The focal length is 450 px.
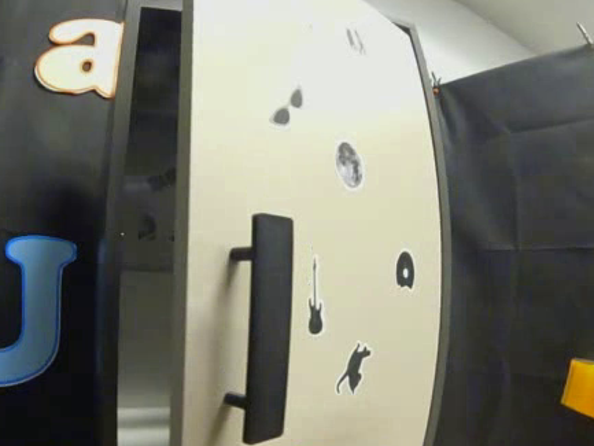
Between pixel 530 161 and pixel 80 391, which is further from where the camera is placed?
pixel 530 161

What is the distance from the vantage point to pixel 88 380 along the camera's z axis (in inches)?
27.17

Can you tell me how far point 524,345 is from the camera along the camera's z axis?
109.1 centimetres

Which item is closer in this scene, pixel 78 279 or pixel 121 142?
pixel 121 142

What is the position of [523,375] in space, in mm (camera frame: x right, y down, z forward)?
(672, 450, 1062)

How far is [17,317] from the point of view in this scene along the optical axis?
0.634 metres

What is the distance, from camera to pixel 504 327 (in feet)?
3.754

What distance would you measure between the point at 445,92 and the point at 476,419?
120.9 centimetres

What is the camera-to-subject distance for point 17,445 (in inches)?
22.65

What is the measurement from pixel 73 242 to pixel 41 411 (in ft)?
1.209

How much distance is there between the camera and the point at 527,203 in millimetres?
1202

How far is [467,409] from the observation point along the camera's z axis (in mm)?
1119

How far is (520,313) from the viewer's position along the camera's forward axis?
112.6cm

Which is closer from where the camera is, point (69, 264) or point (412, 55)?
point (412, 55)

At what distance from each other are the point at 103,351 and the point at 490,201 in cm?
124.2

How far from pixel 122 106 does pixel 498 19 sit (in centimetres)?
315.6

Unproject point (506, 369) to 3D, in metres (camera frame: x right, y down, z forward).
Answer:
(0.629, 0.441, 1.096)
